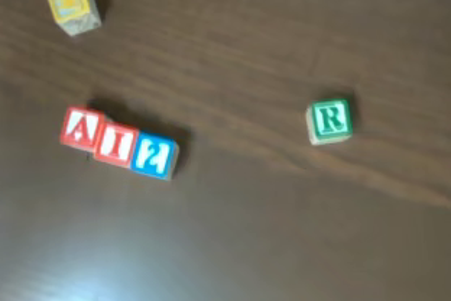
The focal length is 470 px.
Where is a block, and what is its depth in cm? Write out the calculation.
Pixel: (72, 2)
Edge pixels: (54, 14), (93, 0)
Size in pixels = √((93 − 54)² + (14 − 0)²) = 41 px
Actual size ≈ 3.4 cm
Distance from the camera = focal length × actual size / size in pixels = 470 × 3.4 / 41 = 39.0 cm
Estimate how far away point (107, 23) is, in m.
0.41
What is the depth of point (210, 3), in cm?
40.9
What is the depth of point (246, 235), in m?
0.40
